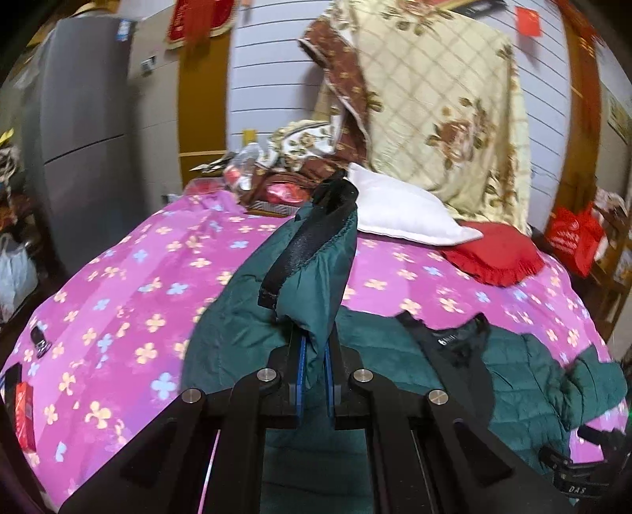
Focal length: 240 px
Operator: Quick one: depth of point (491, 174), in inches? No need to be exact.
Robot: 30 inches
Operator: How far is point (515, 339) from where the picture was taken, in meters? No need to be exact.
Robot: 0.31 meters
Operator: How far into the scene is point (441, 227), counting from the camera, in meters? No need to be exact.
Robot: 0.61 meters
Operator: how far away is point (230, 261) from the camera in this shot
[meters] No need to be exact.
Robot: 0.51 meters
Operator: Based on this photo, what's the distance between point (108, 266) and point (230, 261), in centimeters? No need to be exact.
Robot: 33 centimeters
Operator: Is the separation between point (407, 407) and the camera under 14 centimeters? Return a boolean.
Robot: true
